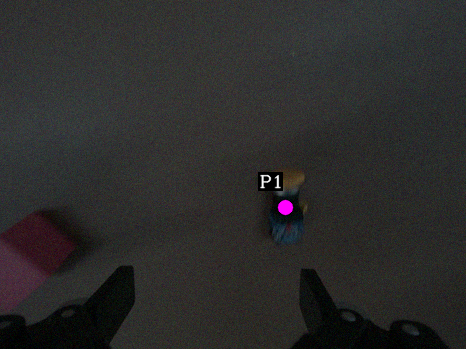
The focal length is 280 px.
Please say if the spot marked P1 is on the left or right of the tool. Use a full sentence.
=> In the photo, the spot marked P1 is found to the right of the gripper.
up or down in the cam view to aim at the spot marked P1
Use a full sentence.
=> The gripper, to aim squarely at the spot marked P1, must move in the image up.
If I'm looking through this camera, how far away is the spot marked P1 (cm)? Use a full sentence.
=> From the viewpoint of this photo, the spot marked P1 is 30 cm away.
